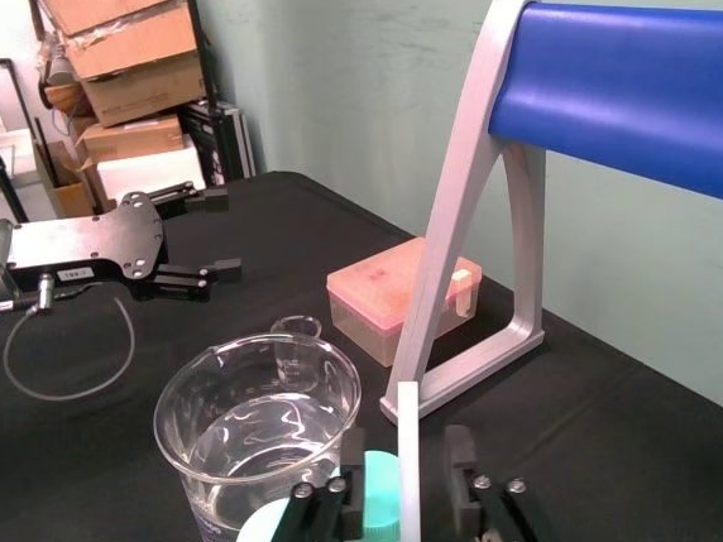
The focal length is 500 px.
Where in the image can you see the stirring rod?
[410, 468]

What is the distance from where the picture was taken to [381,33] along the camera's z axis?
95.0 centimetres

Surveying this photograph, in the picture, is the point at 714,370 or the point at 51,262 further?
the point at 714,370

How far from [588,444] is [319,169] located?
1.13 metres

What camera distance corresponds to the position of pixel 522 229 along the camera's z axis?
0.36 m

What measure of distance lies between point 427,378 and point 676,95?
24.6cm

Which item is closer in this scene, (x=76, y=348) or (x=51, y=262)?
(x=51, y=262)

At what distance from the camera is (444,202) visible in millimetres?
300

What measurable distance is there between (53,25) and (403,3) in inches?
49.83

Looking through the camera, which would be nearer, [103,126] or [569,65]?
[569,65]

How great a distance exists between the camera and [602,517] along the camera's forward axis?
29.5 cm

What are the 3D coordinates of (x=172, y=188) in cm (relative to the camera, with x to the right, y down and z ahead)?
(-15.0, -6.5, 40.0)

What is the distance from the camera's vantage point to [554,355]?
0.42 metres

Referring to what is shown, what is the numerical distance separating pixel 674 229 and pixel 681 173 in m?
0.48

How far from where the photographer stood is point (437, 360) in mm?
421

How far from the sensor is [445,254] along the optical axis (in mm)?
302

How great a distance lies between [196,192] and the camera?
403mm

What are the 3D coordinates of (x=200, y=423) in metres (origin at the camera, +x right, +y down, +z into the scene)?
(-0.083, 0.079, 0.256)
